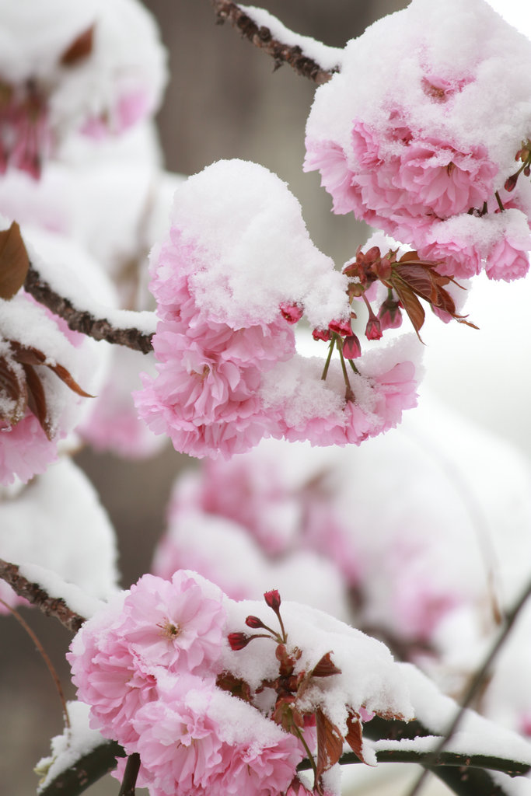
Prompt: Planning a pinch grasp: is the large flower cluster located at (255,323) narrower than the 10 cm finger gap?
Response: no

